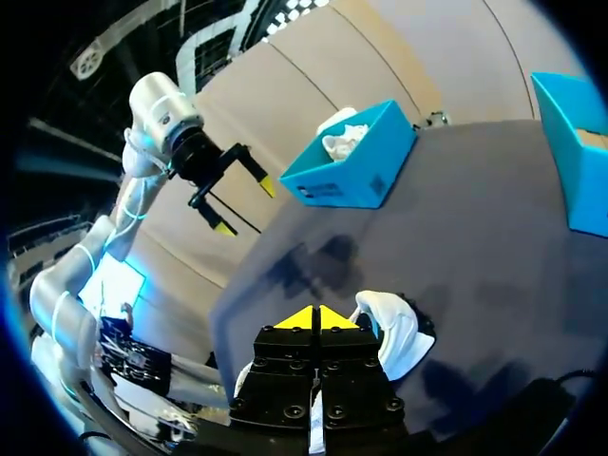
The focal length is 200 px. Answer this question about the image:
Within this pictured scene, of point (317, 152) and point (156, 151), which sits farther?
point (317, 152)

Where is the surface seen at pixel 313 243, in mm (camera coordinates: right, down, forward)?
(-10, 27, 544)

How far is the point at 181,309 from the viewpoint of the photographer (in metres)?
1.576

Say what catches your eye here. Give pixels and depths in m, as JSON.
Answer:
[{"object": "shoe", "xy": [393, 328], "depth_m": 0.173}]

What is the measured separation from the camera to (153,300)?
1.376 metres

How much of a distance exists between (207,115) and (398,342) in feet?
6.426

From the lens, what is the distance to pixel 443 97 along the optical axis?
3.676ft

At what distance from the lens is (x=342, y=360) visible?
7.1 centimetres

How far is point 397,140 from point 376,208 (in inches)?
7.88

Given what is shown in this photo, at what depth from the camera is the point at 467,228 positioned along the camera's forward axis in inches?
10.02

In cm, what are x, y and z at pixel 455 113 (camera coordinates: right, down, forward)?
(116.1, -101.1, 115.5)

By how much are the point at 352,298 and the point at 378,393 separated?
0.300 metres

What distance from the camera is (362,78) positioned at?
5.031ft

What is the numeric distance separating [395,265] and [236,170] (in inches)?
62.30

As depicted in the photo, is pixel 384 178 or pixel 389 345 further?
pixel 384 178

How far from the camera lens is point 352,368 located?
6.7 cm

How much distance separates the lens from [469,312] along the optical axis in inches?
7.37

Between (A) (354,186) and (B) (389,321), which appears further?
(A) (354,186)
